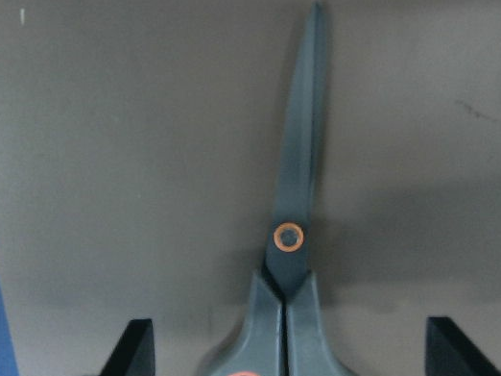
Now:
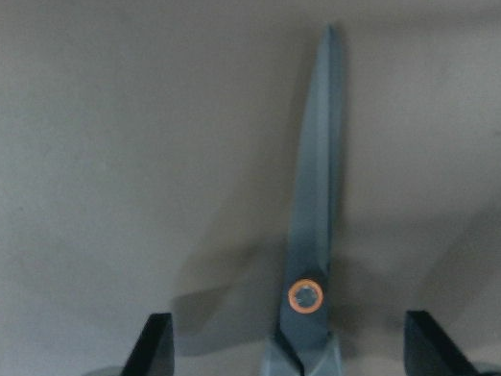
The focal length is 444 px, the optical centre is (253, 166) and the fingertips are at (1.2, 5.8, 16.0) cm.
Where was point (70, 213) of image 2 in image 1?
[85, 159]
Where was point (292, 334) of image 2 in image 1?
[276, 269]
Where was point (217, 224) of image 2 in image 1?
[213, 174]
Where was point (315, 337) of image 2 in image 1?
[295, 272]
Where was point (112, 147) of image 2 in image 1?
[124, 102]
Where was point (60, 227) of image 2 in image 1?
[76, 173]
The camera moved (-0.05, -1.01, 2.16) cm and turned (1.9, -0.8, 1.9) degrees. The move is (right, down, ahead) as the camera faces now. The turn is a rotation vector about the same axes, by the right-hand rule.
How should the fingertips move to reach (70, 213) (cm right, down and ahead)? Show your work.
Match in image 1: (85, 159)
Lens distortion: small
With the camera's turn undone = (85, 159) rotated by (-1.9, 0.8, -1.9) degrees = (92, 179)
Parallax in y = 179 - 213 = -34 px
Pixels from centre = 179 - 166 = 13 px
Depth = (focal length * move down - pixels from centre * move ahead) / parallax = (444 * (-1.01) - 13 * 2.16) / (-34) = (-448.44 - 28.08) / (-34) = -476.52 / (-34) = 14.0 cm
Right of the camera = (x - centre x) * depth / focal length = (70 - 253) * 14.0 / 444 = -5.8 cm
Down from the camera = (y - centre y) * depth / focal length = (213 - 166) * 14.0 / 444 = 1.5 cm
Offset = (right, down, depth) - fingertips = (-5.8, 1.5, 14.0) - (1.2, 5.8, 16.0) = (-7.0, -4.3, -2.0) cm
Between the fingers? no
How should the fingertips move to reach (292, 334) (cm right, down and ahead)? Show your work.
Match in image 1: (276, 269)
Lens distortion: small
With the camera's turn undone = (276, 269) rotated by (-1.9, 0.8, -1.9) degrees = (286, 284)
Parallax in y = 284 - 334 = -50 px
Pixels from centre = 284 - 166 = 118 px
Depth = (focal length * move down - pixels from centre * move ahead) / parallax = (444 * (-1.01) - 118 * 2.16) / (-50) = (-448.44 - 254.88) / (-50) = -703.32 / (-50) = 14.1 cm
Right of the camera = (x - centre x) * depth / focal length = (292 - 253) * 14.1 / 444 = 1.2 cm
Down from the camera = (y - centre y) * depth / focal length = (334 - 166) * 14.1 / 444 = 5.3 cm
Offset = (right, down, depth) - fingertips = (1.2, 5.3, 14.1) - (1.2, 5.8, 16.0) = (0.0, -0.5, -1.9) cm
Between the fingers? yes
